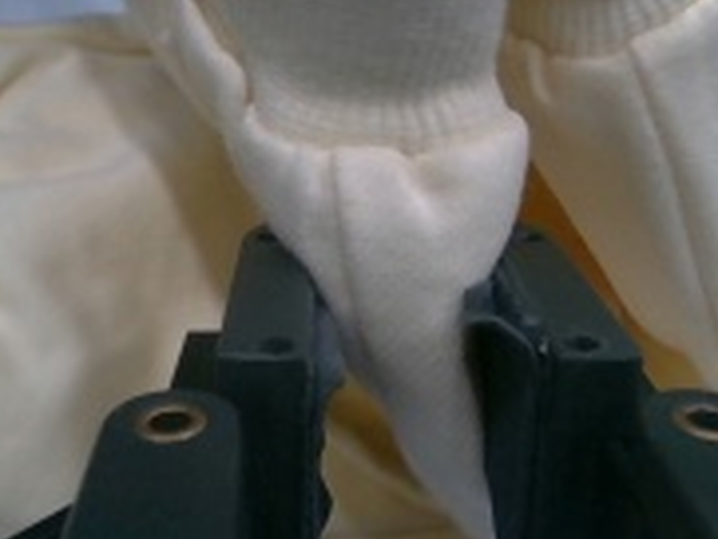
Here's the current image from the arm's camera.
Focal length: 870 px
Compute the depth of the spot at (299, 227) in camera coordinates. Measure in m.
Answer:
About 0.092 metres
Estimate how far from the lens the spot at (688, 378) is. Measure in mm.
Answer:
About 133 millimetres
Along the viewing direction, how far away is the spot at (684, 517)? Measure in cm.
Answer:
About 6.3 centimetres
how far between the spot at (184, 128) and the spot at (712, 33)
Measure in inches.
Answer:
About 3.9 inches
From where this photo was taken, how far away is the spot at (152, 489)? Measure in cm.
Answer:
About 6.1 centimetres
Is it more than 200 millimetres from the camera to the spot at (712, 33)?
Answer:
No
